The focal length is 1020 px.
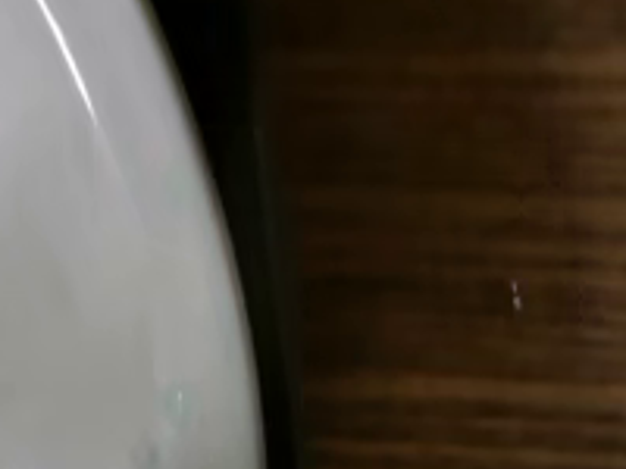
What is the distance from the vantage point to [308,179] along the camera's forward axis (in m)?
0.095

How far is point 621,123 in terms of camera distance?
8.9 cm

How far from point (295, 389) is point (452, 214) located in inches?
0.97

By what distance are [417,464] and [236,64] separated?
0.044m

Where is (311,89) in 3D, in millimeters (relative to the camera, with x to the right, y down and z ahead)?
(0, -13, 93)

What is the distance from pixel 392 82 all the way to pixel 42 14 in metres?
0.031

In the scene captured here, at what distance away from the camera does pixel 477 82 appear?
9.0 cm

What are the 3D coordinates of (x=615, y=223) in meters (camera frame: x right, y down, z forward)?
(0.026, -0.001, 0.091)

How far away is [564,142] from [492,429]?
0.096ft

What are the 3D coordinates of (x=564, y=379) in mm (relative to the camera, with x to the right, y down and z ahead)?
(23, 14, 97)

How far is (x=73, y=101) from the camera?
3.49 inches

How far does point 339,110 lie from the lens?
93 millimetres

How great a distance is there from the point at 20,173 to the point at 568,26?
1.92 inches

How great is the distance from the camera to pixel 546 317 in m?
0.096

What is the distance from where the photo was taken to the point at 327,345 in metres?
0.102

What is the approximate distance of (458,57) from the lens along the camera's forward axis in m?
0.090

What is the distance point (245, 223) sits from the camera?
95 millimetres
